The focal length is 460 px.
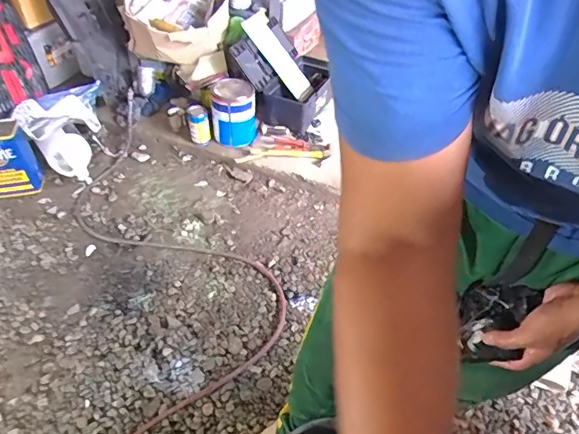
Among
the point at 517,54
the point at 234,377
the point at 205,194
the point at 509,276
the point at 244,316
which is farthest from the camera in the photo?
the point at 205,194

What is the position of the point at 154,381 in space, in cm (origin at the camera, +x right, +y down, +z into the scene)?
(-34.8, 42.6, 121.2)

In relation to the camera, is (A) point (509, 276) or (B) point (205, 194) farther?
(B) point (205, 194)

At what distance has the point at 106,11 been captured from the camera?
206.6 cm

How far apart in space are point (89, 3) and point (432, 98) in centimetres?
208.6

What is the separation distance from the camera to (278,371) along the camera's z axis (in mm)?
1240

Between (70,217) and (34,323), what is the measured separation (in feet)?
1.462

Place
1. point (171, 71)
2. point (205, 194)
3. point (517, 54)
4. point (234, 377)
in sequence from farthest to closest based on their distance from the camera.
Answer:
point (171, 71) > point (205, 194) > point (234, 377) > point (517, 54)

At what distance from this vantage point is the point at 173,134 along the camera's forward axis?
6.160 ft

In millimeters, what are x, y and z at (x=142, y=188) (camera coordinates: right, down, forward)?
(-547, -106, 1758)

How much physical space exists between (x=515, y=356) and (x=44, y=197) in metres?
1.660

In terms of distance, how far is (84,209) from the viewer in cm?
168.3

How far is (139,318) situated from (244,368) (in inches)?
13.54

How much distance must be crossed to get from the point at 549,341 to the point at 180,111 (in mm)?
1607

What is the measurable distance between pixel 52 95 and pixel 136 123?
364mm

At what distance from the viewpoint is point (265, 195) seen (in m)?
1.725

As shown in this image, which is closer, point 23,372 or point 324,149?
point 23,372

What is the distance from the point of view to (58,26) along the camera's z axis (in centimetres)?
199.9

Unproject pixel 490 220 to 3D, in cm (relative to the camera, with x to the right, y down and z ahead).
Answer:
(22.1, 0.4, 50.3)

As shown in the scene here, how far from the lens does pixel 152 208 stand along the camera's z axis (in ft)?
5.416

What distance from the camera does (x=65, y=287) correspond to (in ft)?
4.723

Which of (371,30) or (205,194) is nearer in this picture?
(371,30)

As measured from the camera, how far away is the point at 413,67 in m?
0.240
